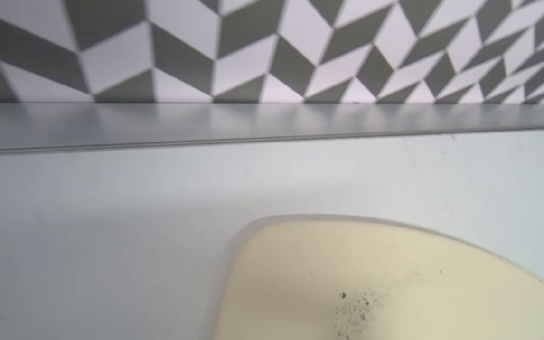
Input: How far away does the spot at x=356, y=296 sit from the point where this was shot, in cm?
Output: 12.6 centimetres
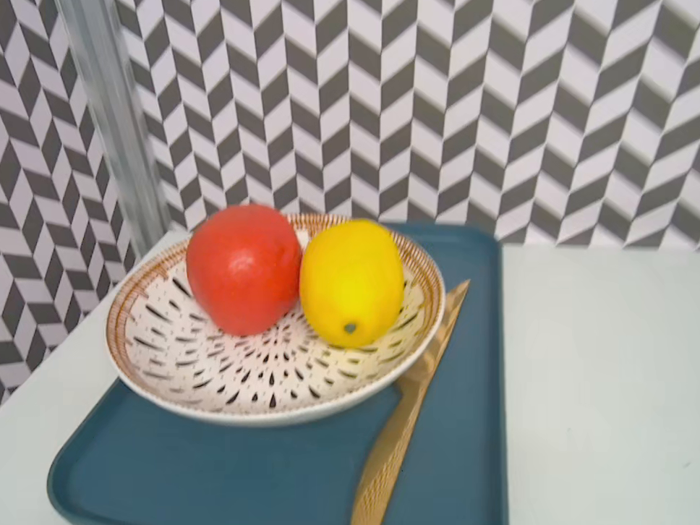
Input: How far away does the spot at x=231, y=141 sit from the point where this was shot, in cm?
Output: 45.8 centimetres
